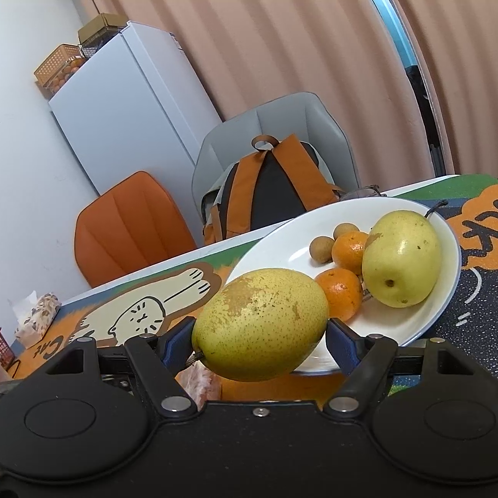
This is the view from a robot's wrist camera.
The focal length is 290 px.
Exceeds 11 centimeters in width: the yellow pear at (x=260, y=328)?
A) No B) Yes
A) No
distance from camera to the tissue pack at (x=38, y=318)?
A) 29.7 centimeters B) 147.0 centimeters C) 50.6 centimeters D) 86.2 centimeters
C) 50.6 centimeters
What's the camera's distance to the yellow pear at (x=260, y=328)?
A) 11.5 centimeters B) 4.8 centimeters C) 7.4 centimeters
A) 11.5 centimeters
